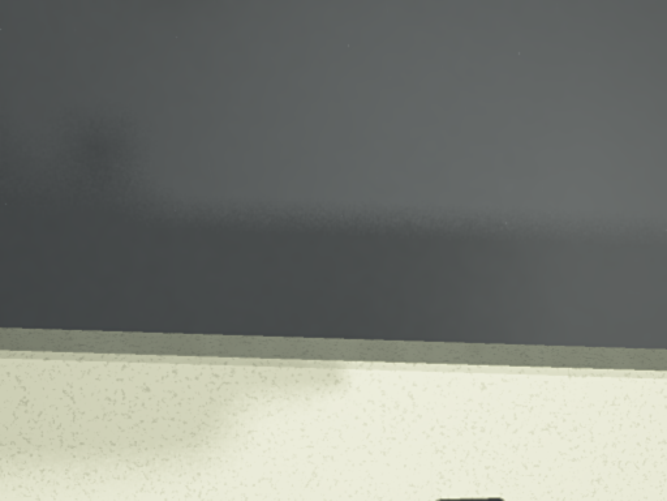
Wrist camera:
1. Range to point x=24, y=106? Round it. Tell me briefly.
The depth at point x=24, y=106 is 106 cm.
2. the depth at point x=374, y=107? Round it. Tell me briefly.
Measured from the camera, point x=374, y=107 is 107 cm away.
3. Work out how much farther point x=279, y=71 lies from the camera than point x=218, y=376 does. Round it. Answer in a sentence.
Point x=279, y=71 sits deeper in the scene than point x=218, y=376, by 87 cm.
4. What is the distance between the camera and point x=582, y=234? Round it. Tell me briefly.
Point x=582, y=234 has a depth from the camera of 111 cm.
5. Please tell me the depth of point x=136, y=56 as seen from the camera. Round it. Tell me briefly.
Point x=136, y=56 is at a depth of 105 cm.
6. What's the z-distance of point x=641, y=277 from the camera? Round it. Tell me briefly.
Judging by eye, point x=641, y=277 is 112 cm from the camera.
